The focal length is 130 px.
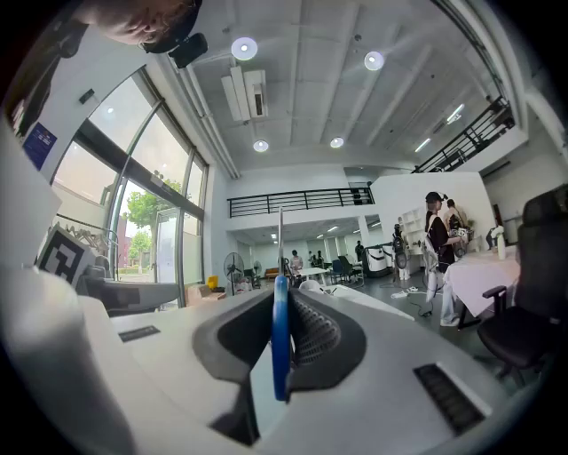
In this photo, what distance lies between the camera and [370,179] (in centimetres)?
631.3

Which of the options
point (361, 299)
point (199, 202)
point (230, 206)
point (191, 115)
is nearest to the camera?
point (361, 299)

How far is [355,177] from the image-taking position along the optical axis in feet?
20.901

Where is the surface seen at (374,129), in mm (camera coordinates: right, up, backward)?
(3795, 3969, -4282)

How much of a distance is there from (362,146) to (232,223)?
6.750 metres

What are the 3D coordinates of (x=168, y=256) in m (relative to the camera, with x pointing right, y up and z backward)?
(-2.419, -0.683, -2.195)

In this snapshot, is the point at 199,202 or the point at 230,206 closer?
the point at 199,202

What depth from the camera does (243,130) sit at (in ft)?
13.584

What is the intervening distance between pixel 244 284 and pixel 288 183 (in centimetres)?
392.2

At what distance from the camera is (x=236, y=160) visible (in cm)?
518.1

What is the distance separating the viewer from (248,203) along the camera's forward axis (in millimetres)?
4852

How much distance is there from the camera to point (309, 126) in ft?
14.479

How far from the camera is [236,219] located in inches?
179.06

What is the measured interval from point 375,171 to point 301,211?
5418 millimetres

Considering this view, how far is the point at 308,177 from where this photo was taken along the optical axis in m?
5.087

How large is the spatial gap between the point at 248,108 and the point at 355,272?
208.31 inches

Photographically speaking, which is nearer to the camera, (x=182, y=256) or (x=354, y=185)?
(x=182, y=256)
